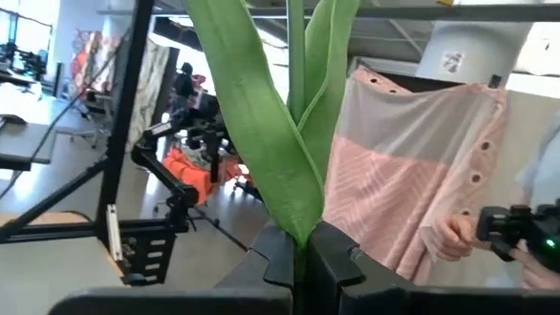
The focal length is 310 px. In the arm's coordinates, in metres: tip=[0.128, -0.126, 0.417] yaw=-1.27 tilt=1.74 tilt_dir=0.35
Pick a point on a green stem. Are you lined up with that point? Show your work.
Green stem: pixel (296, 99)
Where the gripper would land if lowered straight down: (293, 228)
Error right in the picture ~ -0.012 m
Error up in the picture ~ -0.008 m (measured parallel to the ground, though from here the point appears above the landing spot)
Picture right, in the arm's axes = (cos(yaw), sin(yaw)) = (cos(-1.27), sin(-1.27)) = (0.296, -0.955)
Picture up, in the arm's axes = (-sin(yaw), cos(yaw)) = (0.955, 0.296)
Move = error right * picture right + error up * picture up = -0.012 * (0.296, -0.955) + (-0.008) * (0.955, 0.296) = (-0.011, 0.009) m
Goal = tip + move = (0.128, -0.126) + (-0.011, 0.009) = (0.117, -0.117) m
Length of the move = sqrt((-0.011)**2 + 0.009**2) = 0.014 m
Lined up (within 0.02 m)? 0.014 < 0.02, so yes
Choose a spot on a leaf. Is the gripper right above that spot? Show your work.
Leaf: pixel (260, 124)
Where the gripper would land if lowered straight down: (293, 228)
Error right in the picture ~ -0.021 m
Error up in the picture ~ -0.014 m (measured parallel to the ground, though from here the point appears above the landing spot)
Picture right, in the arm's axes = (cos(yaw), sin(yaw)) = (cos(-1.27), sin(-1.27)) = (0.296, -0.955)
Picture up, in the arm's axes = (-sin(yaw), cos(yaw)) = (0.955, 0.296)
Move = error right * picture right + error up * picture up = -0.021 * (0.296, -0.955) + (-0.014) * (0.955, 0.296) = (-0.020, 0.016) m
Goal = tip + move = (0.128, -0.126) + (-0.020, 0.016) = (0.108, -0.110) m
Length of the move = sqrt((-0.020)**2 + 0.016**2) = 0.026 m
Lined up (within 0.02 m)? 0.026 >= 0.02, so no
